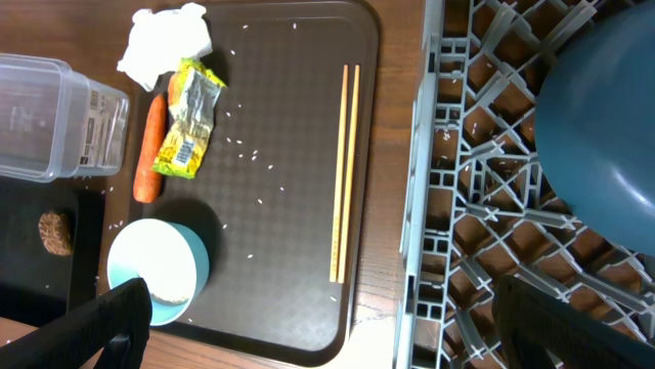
Still short of the carrot at pixel (148, 178) after the jaws advance 30 inches straight ahead? Write 1 for yes and 0 for no.
=> 0
How far the fingers are from the yellow-green snack wrapper at pixel (197, 86), in inches? Digits only.
=> 14.2
Sideways adjustment for the tissue at pixel (169, 34), in inches? Digits only. Use signs: + is right.
=> -7.5
Robot self-check: advance 20 inches in gripper direction; still short of the tissue at pixel (169, 34)? Write 1 for yes and 0 for no.
=> 0
Looking at the image, does the carrot at pixel (148, 178) sit to the right of the end effector? Write 1 for yes and 0 for no.
=> 0
how about the tissue at pixel (169, 34), up or down from the gripper's centerline in the gripper cam?
=> up
